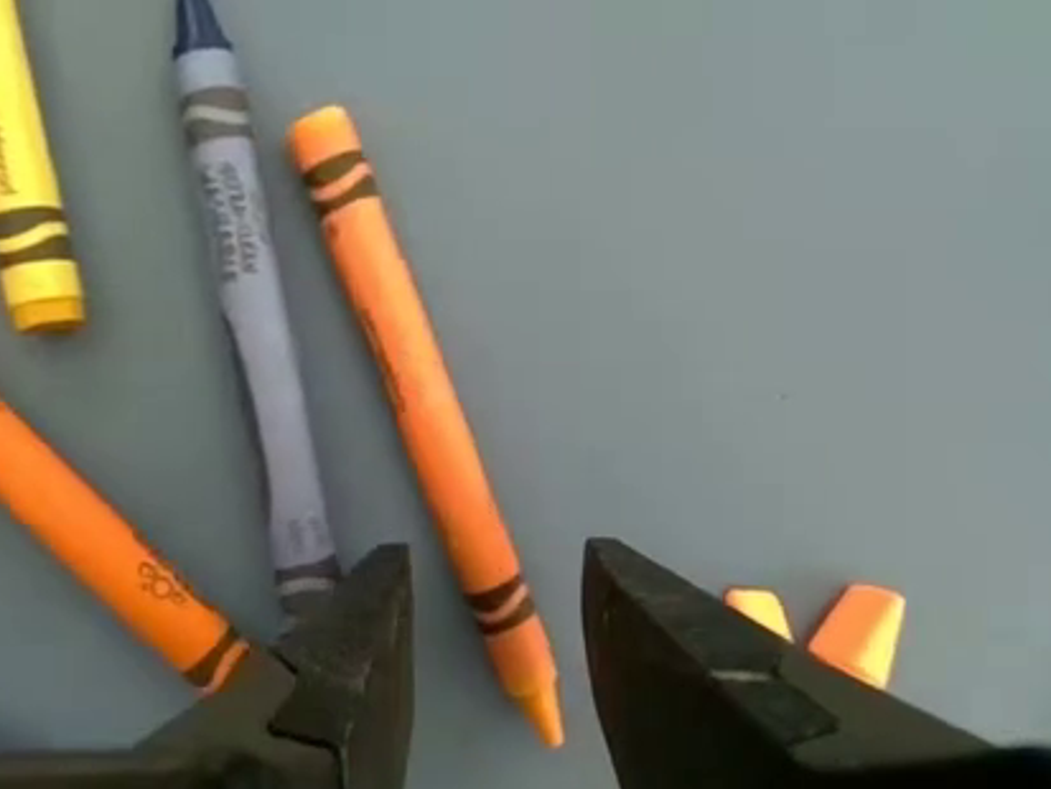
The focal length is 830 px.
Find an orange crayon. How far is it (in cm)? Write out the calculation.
Location: (416, 400)
Opposite edges: (313, 113), (552, 746)
Span in the image = √((552 - 313)² + (746 - 113)²) = 677 px
True span ≈ 9.4 cm
Distance = focal length · true span / span in the image = 830 · 9.4 / 677 = 11.5 cm
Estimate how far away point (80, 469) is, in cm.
10.4
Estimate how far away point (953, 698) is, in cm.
14.2
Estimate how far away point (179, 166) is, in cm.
10.7
